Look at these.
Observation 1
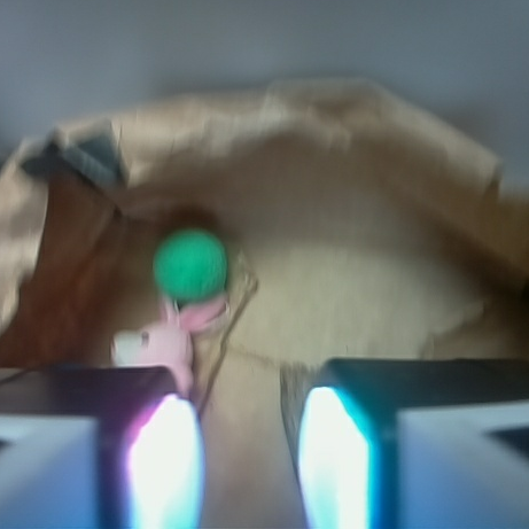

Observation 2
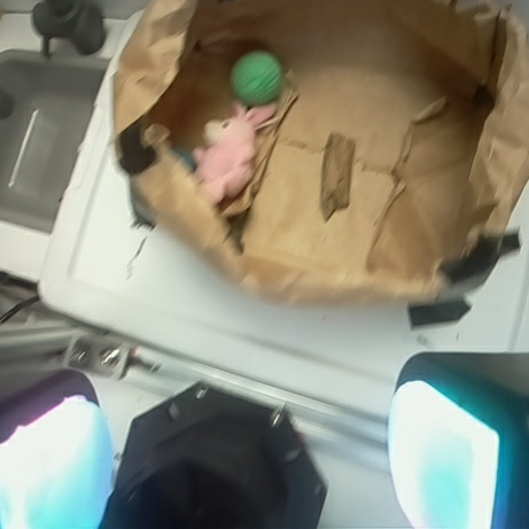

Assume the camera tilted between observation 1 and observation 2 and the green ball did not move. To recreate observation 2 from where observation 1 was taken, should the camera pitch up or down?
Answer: Down
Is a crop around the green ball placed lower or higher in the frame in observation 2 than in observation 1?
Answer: Higher
